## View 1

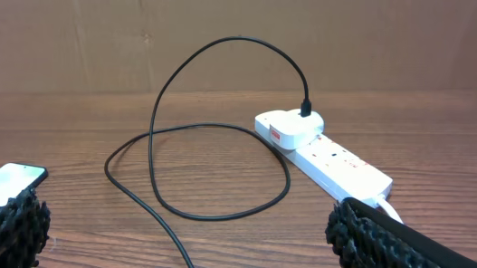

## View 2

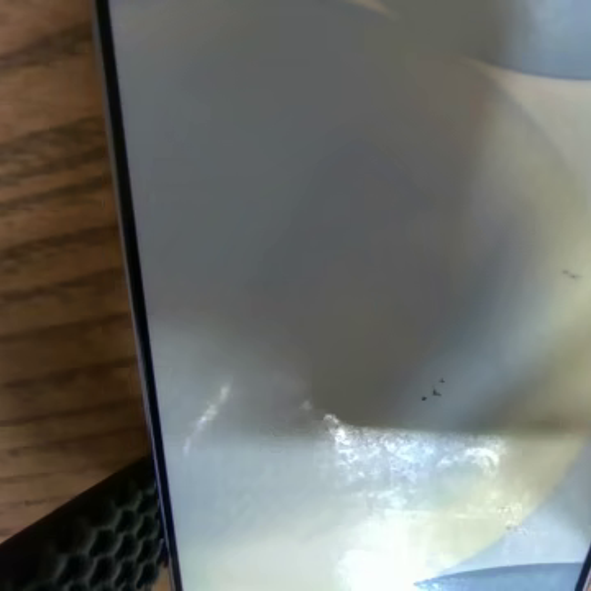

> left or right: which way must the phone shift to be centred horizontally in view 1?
right
